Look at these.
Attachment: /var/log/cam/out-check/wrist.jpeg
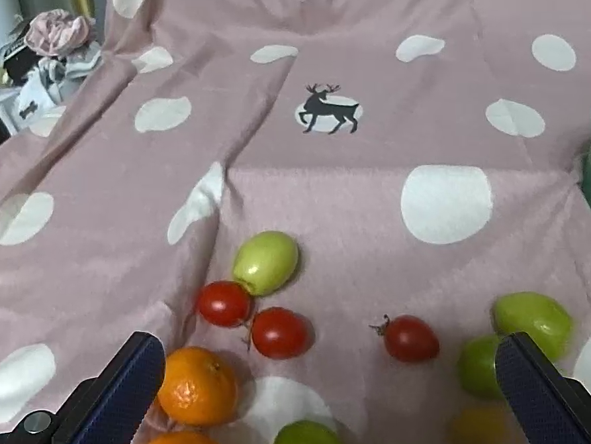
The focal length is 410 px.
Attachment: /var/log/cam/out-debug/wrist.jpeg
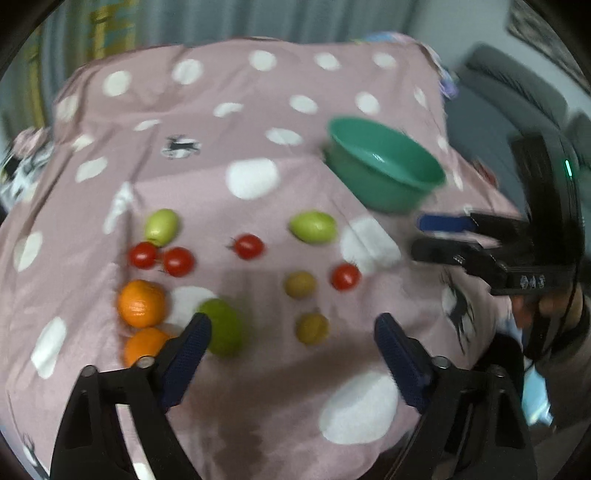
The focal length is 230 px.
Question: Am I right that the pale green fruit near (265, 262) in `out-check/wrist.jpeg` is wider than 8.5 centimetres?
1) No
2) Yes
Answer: 1

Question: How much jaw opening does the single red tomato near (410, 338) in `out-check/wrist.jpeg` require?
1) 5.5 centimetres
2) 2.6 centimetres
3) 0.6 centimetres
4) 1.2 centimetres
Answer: 2

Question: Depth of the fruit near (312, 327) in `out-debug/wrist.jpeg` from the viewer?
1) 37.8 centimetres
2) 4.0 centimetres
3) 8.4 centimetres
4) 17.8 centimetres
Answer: 4

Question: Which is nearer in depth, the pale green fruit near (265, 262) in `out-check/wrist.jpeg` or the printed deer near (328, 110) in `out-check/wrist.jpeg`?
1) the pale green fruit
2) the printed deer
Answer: 1

